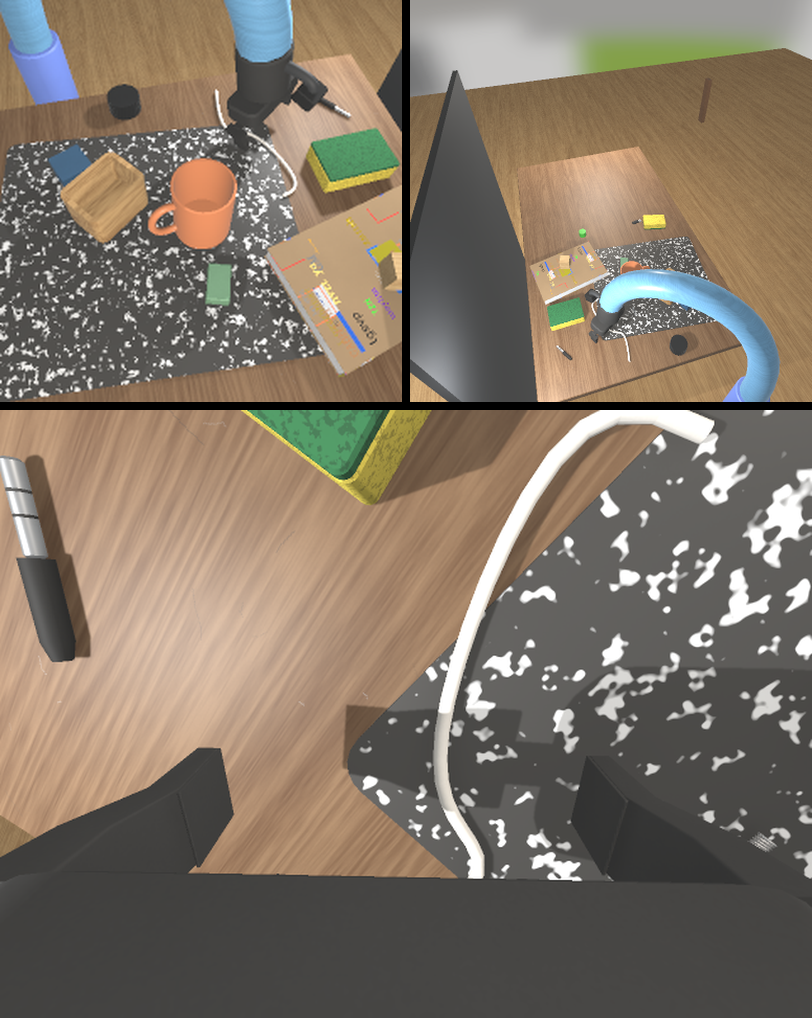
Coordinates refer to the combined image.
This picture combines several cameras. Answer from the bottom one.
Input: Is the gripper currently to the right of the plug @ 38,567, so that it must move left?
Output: yes
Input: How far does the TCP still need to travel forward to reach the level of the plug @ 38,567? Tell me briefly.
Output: The plug @ 38,567: 0.043 meters.
